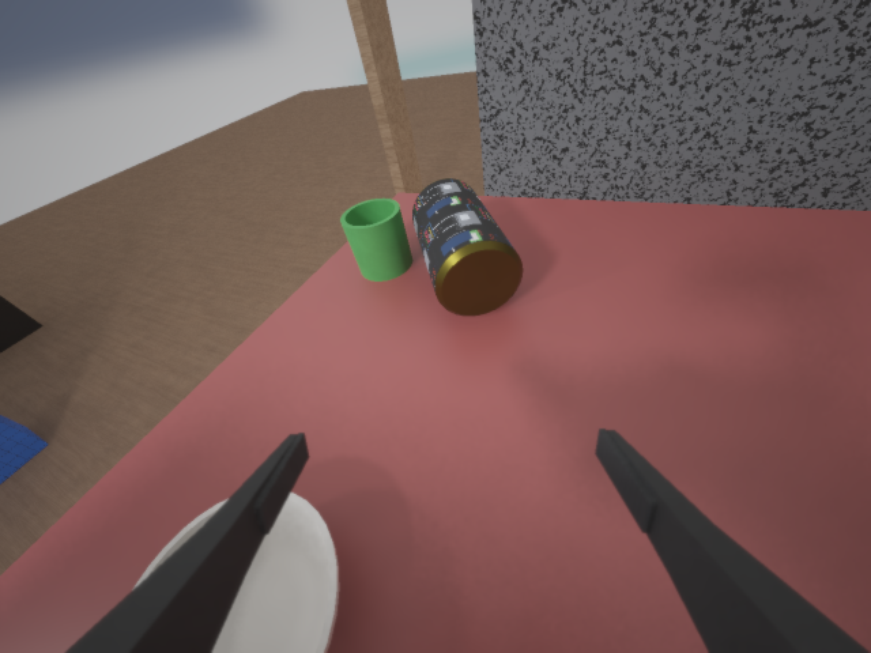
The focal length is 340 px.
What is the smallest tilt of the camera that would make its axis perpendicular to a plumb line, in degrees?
45°.
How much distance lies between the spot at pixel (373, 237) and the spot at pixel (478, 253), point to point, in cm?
10.8 centimeters.
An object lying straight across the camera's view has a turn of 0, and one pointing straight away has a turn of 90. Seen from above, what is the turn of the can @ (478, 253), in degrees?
79°.
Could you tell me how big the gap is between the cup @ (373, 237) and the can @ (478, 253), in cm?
0.9 centimeters.
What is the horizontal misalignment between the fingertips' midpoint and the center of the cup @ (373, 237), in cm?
24.7 centimeters.
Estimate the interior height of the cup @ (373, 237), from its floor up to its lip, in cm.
5.4 centimeters.
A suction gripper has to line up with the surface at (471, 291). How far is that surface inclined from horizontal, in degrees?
90°.
